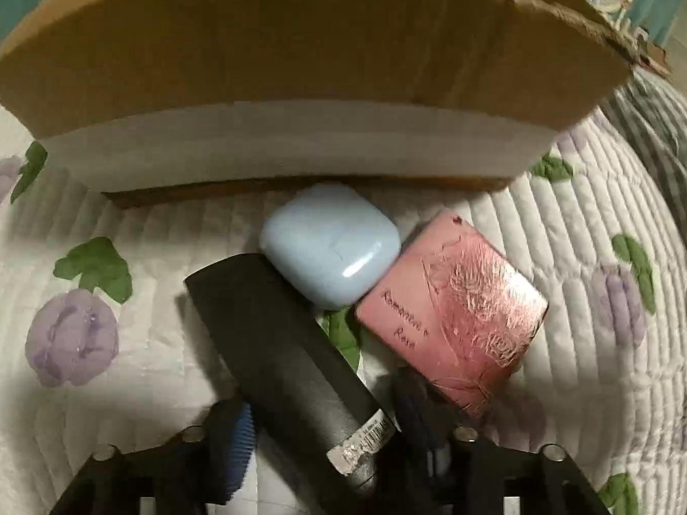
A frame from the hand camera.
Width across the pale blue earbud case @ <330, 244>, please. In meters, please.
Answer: 0.047
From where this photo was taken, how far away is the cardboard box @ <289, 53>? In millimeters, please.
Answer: 60
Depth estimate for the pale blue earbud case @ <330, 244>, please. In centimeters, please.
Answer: 11.7
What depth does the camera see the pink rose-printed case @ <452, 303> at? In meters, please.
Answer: 0.122
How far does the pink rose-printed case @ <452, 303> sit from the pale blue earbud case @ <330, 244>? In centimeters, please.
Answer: 5.5
